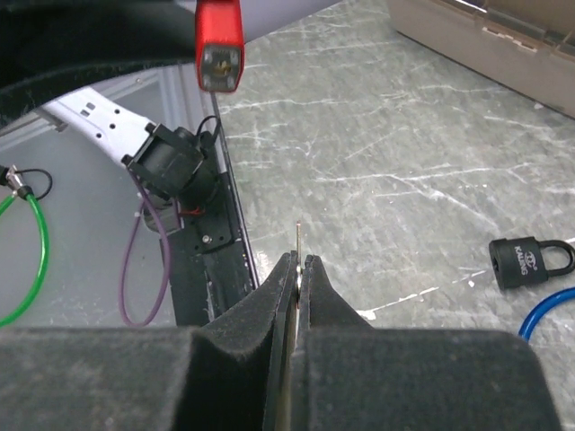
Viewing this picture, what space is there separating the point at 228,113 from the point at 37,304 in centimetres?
42.6

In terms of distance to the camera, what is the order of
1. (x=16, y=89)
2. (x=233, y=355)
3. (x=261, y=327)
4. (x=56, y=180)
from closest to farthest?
(x=233, y=355) < (x=261, y=327) < (x=16, y=89) < (x=56, y=180)

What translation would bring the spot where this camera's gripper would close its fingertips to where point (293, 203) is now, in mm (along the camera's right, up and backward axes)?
(4, 35, -408)

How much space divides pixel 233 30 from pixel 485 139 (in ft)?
1.471

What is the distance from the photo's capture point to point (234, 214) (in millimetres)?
576

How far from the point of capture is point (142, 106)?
0.714 metres

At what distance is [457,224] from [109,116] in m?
0.437

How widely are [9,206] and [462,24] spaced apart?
790 millimetres

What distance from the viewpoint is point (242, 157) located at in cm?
61.3

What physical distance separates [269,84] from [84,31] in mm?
483

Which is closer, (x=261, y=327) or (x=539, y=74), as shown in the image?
(x=261, y=327)

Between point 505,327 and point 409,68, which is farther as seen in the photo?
point 409,68

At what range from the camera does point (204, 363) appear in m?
0.038

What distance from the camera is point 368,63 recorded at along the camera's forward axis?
59.8 cm

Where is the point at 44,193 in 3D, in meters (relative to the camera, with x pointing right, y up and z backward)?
(-0.422, 0.038, -0.709)

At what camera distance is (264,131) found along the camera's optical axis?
0.616 m

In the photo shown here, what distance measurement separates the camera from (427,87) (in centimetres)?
55.2

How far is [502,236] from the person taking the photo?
453 millimetres

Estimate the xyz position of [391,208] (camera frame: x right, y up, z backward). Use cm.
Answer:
(13.8, 0.9, -50.9)

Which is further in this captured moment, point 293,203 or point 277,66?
point 277,66

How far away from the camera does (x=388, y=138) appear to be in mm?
544

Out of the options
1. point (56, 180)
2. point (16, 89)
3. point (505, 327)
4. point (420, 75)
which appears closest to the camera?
point (16, 89)

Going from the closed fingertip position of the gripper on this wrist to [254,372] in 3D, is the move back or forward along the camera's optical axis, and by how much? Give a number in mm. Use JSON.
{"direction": "back", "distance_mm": 103}

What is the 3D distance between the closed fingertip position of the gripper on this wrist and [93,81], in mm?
134

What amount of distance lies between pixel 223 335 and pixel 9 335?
4.2 centimetres

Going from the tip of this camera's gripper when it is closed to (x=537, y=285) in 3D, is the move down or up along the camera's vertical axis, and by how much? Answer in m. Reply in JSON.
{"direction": "down", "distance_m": 0.063}

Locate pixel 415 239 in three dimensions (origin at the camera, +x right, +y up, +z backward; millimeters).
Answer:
(163, -30, -485)
